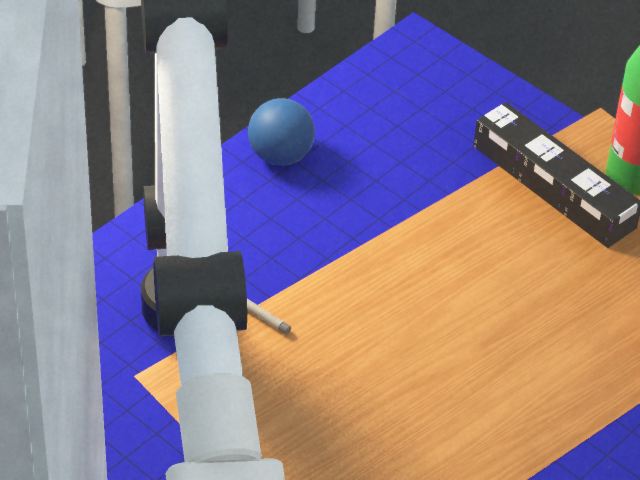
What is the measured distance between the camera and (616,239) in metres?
1.967

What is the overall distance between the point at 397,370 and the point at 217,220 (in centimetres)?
44.6

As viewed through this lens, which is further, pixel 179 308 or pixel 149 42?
pixel 149 42

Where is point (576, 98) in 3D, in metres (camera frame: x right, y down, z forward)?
(0.409, -0.226, 3.230)

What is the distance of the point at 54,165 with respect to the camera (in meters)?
1.160

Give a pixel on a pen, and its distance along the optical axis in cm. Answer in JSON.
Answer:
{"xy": [268, 317], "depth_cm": 187.6}

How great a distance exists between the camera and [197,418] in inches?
54.15

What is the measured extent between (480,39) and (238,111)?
43.5 centimetres

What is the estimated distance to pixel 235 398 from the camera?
4.533 ft

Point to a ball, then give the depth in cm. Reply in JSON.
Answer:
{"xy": [281, 132], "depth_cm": 198.0}

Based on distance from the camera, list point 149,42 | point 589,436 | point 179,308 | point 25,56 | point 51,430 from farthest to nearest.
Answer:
point 589,436 > point 149,42 > point 179,308 > point 51,430 > point 25,56

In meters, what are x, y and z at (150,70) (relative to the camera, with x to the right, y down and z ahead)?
(-0.271, -0.271, 3.237)

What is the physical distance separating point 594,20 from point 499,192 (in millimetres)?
1416

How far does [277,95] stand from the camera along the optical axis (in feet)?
10.523

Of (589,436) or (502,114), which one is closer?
(589,436)

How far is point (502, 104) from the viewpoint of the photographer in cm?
204.6

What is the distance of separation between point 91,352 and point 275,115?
56.1 cm

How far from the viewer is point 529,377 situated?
6.067ft

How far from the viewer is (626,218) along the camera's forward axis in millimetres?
1955
